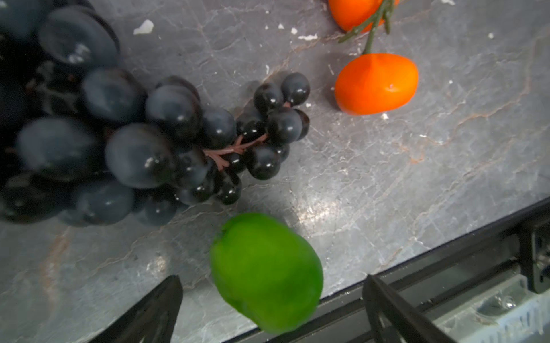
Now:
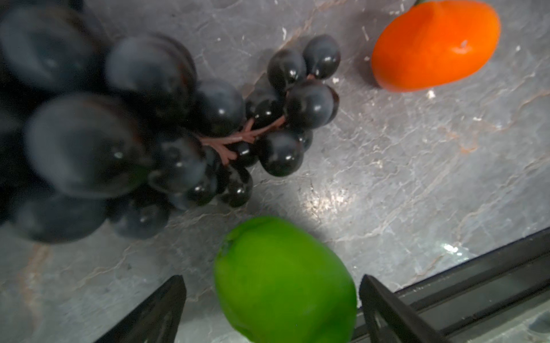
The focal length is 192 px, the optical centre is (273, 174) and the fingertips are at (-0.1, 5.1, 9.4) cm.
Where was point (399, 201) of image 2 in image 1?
[363, 202]
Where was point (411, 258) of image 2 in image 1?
[375, 250]
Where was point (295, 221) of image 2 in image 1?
[278, 218]
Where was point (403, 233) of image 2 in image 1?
[367, 229]
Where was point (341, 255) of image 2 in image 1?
[316, 247]
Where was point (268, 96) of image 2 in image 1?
[254, 118]
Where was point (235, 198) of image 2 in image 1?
[228, 197]
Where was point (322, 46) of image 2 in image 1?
[295, 81]
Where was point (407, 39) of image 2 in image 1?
[355, 79]
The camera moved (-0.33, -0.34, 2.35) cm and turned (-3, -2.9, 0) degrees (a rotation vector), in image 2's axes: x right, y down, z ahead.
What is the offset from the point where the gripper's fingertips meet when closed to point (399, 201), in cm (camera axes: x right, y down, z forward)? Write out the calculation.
Match in image 1: (363, 202)
Lens distortion: small
Without the rotation = (363, 202) rotated by (3, 2.9, 0) degrees = (375, 192)
Parallax in x = 375 − 399 = -24 px
Pixels from centre = 375 − 273 = 102 px
Depth = (focal length × move right − pixels from centre × move ahead) / parallax = (192 × (-0.33) − 102 × 2.35) / (-24) = (-63.36 − 239.7) / (-24) = -303.06 / (-24) = 12.6 cm
Right of the camera = (x − centre x) × depth / focal length = (399 − 273) × 12.6 / 192 = 8.3 cm
Down from the camera = (y − centre y) × depth / focal length = (201 − 174) × 12.6 / 192 = 1.8 cm
Offset = (right, down, depth) − fingertips = (8.3, 1.8, 12.6) − (-0.1, 5.1, 9.4) = (8.4, -3.3, 3.2) cm
If I closed now, would that point be between the fingertips? no
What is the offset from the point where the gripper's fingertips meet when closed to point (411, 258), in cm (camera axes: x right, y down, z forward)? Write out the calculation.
Match in image 1: (375, 250)
Lens distortion: small
Without the rotation = (375, 250) rotated by (3, 2.9, 0) degrees = (386, 241)
Parallax in x = 386 − 411 = -25 px
Pixels from centre = 386 − 273 = 113 px
Depth = (focal length × move right − pixels from centre × move ahead) / parallax = (192 × (-0.33) − 113 × 2.35) / (-25) = (-63.36 − 265.55) / (-25) = -328.91 / (-25) = 13.2 cm
Right of the camera ≈ 9.5 cm
Down from the camera ≈ 5.4 cm
Offset = (right, down, depth) − fingertips = (9.5, 5.4, 13.2) − (-0.1, 5.1, 9.4) = (9.6, 0.3, 3.8) cm
If I closed now, would that point be between the fingertips? no
